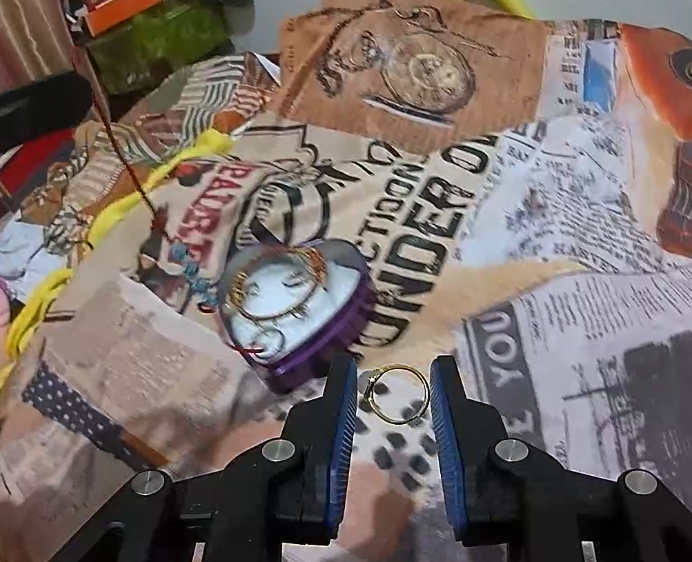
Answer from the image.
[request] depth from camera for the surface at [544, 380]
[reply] It's roughly 0.190 m from the lens.
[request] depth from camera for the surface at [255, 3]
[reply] It's roughly 1.424 m from the lens.
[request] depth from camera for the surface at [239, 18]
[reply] It's roughly 1.514 m from the lens.
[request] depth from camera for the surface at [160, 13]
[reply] It's roughly 1.226 m from the lens.
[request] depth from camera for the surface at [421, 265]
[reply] It's roughly 0.291 m from the lens.
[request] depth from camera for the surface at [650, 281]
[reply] It's roughly 0.225 m from the lens.
